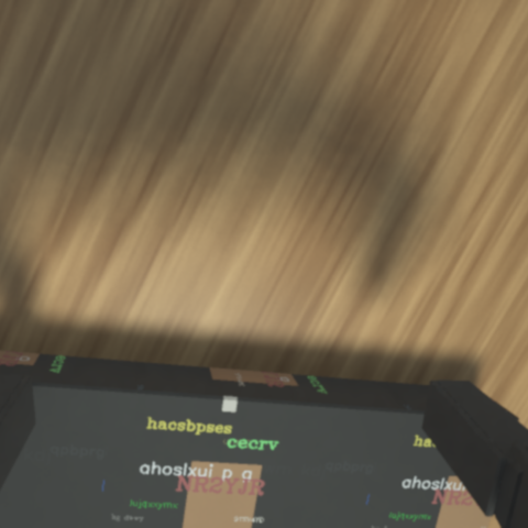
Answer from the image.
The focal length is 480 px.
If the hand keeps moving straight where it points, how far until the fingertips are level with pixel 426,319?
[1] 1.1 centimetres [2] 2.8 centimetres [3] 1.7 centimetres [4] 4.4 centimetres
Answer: [4] 4.4 centimetres
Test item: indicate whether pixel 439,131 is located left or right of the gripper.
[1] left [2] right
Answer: [2] right
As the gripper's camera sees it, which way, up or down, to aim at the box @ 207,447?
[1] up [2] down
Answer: [2] down
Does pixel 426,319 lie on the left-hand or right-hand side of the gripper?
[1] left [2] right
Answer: [2] right
